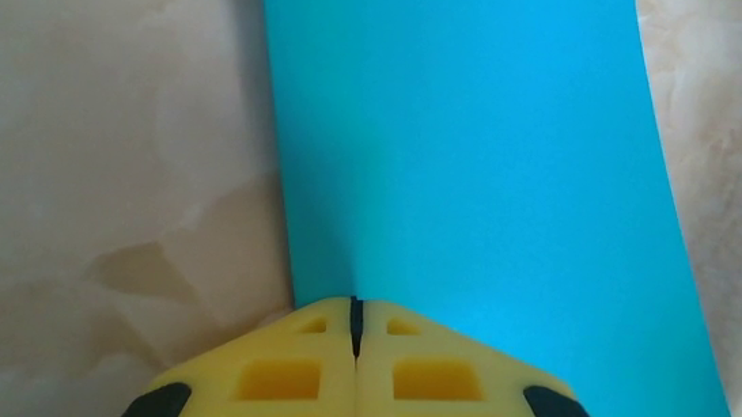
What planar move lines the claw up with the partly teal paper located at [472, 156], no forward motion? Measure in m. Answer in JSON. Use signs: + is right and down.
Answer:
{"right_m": 0.022, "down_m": -0.023}
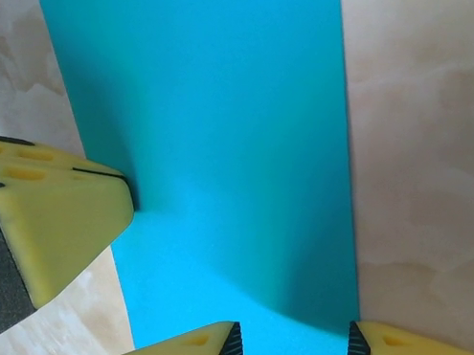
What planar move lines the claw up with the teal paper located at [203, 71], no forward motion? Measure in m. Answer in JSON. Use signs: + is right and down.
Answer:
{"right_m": -0.024, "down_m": -0.059}
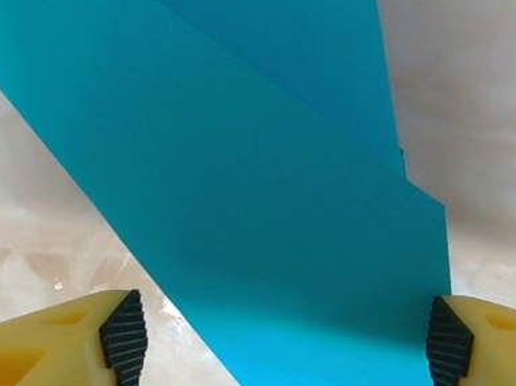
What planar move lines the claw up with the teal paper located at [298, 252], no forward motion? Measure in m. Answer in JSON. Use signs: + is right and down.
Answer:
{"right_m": 0.002, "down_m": -0.007}
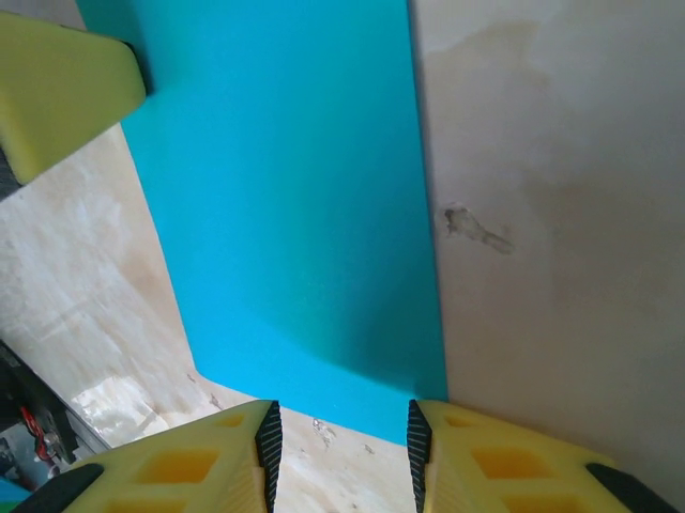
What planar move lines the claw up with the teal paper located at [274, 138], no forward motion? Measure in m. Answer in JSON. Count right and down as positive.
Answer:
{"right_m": -0.016, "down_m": -0.056}
